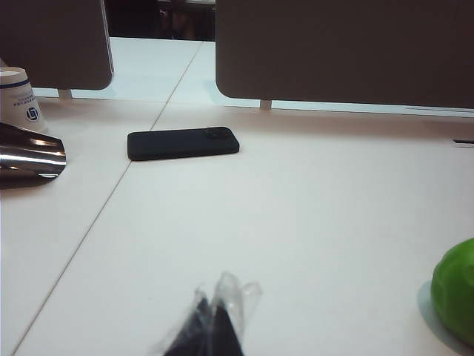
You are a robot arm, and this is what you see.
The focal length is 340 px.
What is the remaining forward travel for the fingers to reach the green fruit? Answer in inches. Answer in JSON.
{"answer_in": 4.5}
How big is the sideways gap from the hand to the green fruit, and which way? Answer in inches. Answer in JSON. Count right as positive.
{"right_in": 6.2}
